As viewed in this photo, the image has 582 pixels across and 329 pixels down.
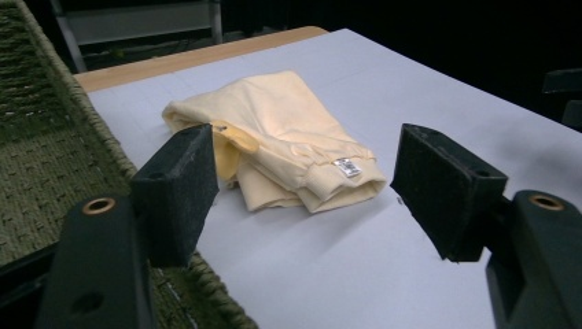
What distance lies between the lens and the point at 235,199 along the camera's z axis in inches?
10.83

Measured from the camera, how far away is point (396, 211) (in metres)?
0.287

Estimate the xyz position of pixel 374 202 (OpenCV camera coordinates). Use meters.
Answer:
(0.083, 0.038, 0.293)

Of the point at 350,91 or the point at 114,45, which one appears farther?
the point at 114,45

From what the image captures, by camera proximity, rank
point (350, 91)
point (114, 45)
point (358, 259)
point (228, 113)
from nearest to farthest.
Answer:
point (358, 259) < point (228, 113) < point (350, 91) < point (114, 45)

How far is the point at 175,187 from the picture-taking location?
7.2 centimetres

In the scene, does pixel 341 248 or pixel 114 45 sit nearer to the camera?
pixel 341 248

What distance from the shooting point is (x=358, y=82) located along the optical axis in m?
0.482

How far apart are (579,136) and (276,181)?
469mm

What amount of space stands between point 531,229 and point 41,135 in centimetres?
39.0

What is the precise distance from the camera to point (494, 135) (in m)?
0.409

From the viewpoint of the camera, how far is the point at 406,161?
0.102 m

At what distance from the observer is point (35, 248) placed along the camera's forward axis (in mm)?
216

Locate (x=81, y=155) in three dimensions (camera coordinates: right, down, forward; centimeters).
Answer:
(-20.3, -0.8, 28.8)

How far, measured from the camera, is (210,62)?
50.4 centimetres

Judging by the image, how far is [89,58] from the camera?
4.931 feet

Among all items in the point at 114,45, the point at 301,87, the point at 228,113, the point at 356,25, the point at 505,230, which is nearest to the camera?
the point at 505,230

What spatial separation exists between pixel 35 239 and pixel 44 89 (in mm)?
178

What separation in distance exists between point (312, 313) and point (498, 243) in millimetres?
163

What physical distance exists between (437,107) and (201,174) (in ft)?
1.470

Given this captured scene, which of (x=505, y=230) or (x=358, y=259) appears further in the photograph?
(x=358, y=259)

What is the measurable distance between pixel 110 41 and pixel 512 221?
1.859 metres

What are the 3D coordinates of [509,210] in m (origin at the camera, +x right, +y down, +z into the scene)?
(0.053, 0.011, 0.071)
